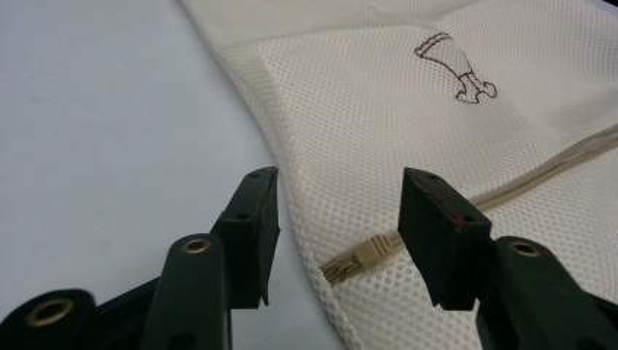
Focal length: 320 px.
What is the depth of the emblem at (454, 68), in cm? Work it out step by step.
Real size ≈ 6.8 cm
Opposite edges: (428, 39), (478, 95)
Size in pixels = √((478 − 428)² + (95 − 39)²) = 75 px
Distance from the camera = focal length × real size / size in pixels = 320 × 6.8 / 75 = 29.0 cm
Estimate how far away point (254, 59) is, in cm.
22.8
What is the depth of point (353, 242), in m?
0.163
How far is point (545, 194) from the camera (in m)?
0.203
